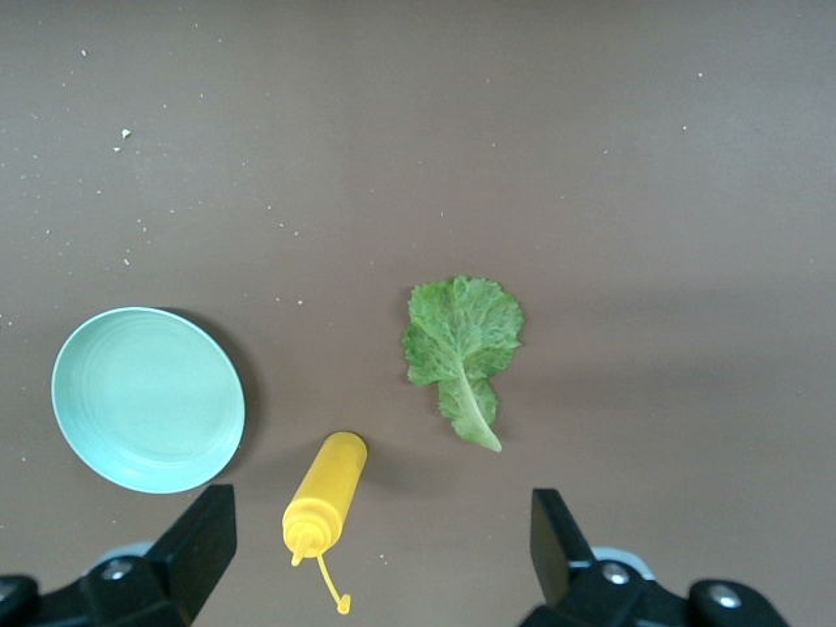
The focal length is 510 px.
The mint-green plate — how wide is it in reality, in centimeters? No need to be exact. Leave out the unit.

20

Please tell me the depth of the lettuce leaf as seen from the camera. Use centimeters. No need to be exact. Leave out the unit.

48

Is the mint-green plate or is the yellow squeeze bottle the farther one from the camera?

mint-green plate

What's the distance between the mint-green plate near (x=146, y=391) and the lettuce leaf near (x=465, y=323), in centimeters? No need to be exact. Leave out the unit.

34

